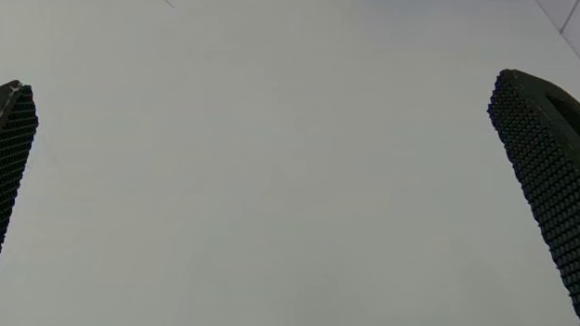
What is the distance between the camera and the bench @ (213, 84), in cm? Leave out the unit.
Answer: 35
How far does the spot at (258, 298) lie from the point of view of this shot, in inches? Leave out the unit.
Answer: 10
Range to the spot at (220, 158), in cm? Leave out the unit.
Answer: 31
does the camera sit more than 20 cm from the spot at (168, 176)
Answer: yes
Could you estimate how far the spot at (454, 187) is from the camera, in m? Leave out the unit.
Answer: 0.32
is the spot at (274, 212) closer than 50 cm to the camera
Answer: yes
